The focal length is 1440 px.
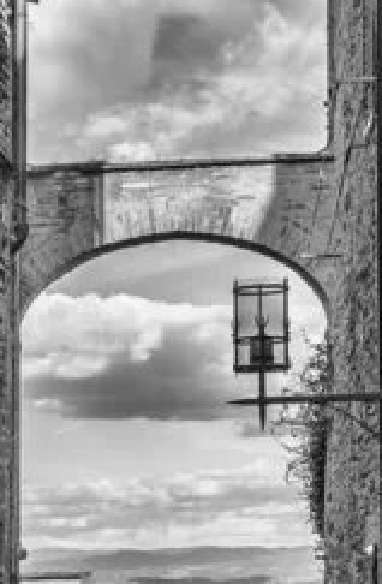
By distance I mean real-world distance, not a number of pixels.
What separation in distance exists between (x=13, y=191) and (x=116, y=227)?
19.3 feet

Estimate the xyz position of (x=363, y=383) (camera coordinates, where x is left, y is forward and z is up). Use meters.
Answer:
(-1.29, 10.72, -0.68)

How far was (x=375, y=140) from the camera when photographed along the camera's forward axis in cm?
960

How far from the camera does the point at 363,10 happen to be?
1120cm

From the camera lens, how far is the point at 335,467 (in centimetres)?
1370

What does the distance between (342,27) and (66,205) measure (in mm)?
4060

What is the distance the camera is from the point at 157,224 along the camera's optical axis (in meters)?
16.2

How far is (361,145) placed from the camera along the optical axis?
11.1 m

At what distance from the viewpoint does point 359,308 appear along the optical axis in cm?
1137

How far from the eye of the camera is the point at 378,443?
30.8 ft

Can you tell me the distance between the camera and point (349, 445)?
11988 millimetres

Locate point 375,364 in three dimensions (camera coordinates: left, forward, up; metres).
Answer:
(-1.28, 9.91, -0.50)

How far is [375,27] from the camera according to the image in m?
9.21

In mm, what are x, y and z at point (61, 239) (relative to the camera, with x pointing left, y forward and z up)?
(1448, 16140, 584)
